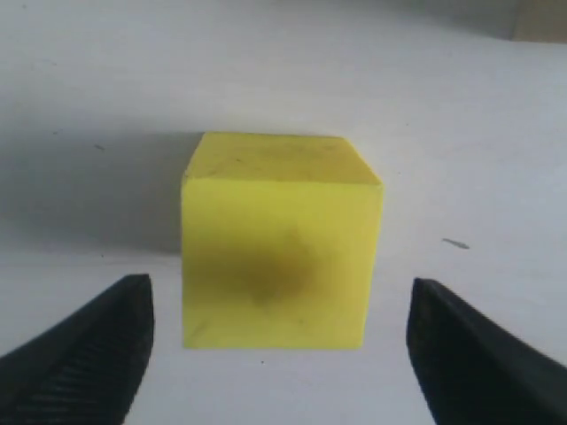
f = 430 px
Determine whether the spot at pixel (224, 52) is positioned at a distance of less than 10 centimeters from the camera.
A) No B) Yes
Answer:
A
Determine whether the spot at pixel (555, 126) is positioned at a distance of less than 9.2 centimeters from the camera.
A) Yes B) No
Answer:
B
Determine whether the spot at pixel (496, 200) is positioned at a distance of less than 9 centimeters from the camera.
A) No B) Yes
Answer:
A
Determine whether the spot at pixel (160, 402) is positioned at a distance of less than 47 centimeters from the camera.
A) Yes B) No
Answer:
A
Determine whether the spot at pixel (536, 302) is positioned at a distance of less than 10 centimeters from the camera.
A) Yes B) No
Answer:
B
